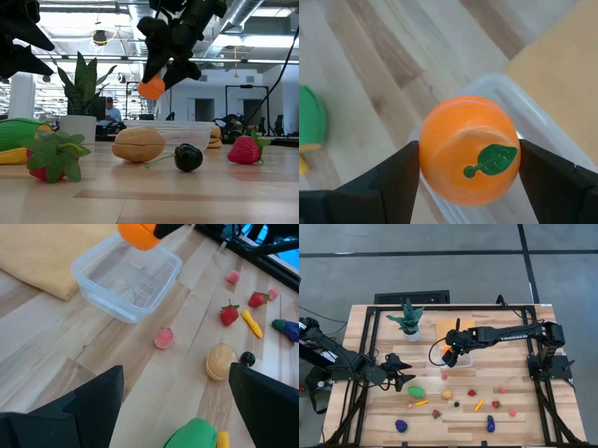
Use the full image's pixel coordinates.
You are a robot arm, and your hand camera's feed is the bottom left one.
[request] Who is nearer to the camera, the point at <204, 255> or the point at <108, 258>?
[reply] The point at <108, 258> is closer.
[request] Say the depth of the point at <80, 265>. Use cm.
[reply] That's 27.1 cm.
[request] Can you tell if the point at <29, 305> is closer to the camera than the point at <157, 243>? Return a boolean.
[reply] False
[request] Depth comparison between the point at <295, 314> and the point at <55, 336>: which is farther?
[reply] The point at <295, 314> is the farther one.
[request] The point at <157, 243> from the point at <295, 314>, distance? Use cm.
[reply] Around 47.2 cm, point to point.
